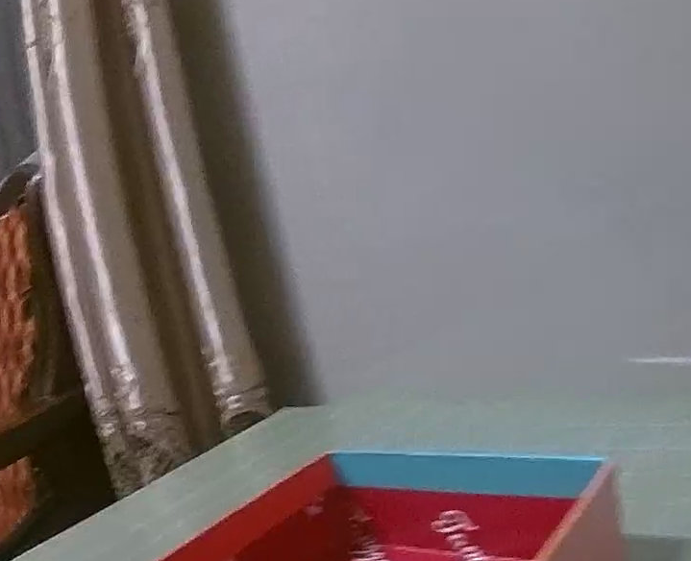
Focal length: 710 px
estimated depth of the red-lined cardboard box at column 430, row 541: 356 millimeters.
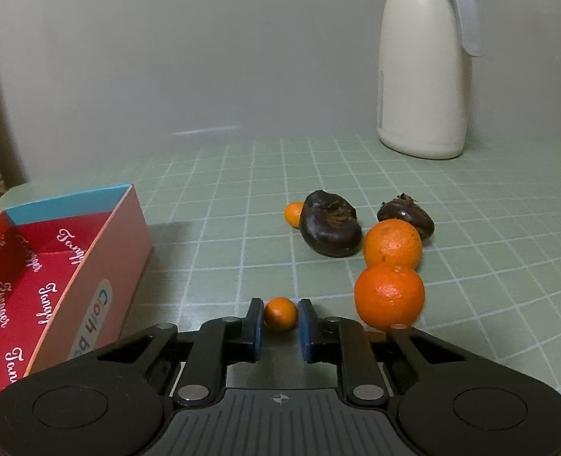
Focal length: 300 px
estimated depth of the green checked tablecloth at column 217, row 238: 237 millimeters.
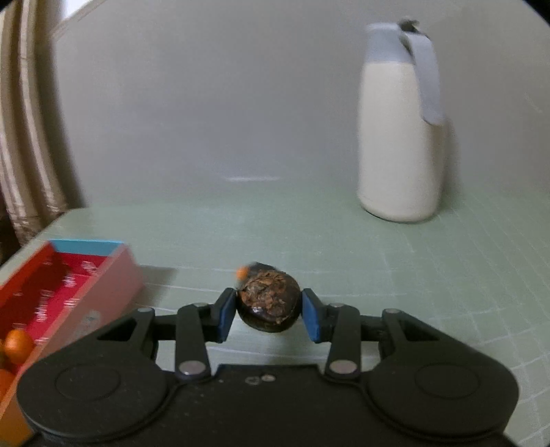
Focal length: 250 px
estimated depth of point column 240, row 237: 334 millimeters.
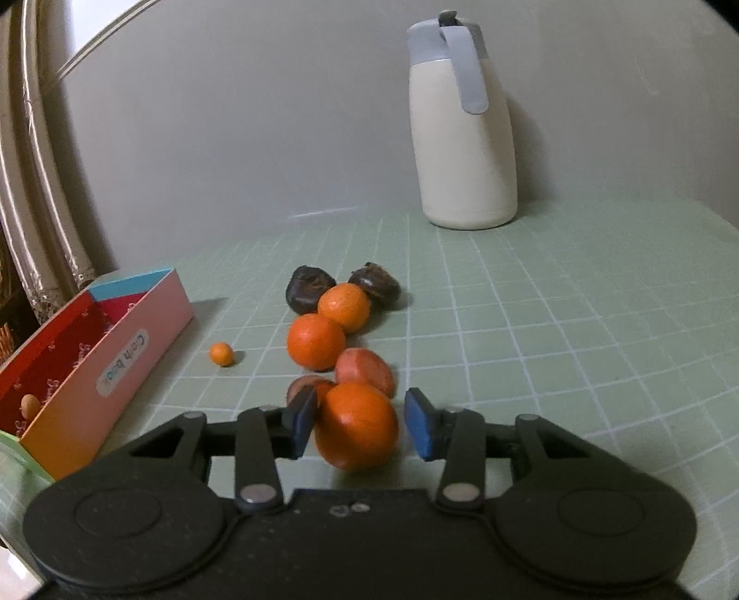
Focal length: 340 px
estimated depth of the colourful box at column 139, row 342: 252 millimeters.
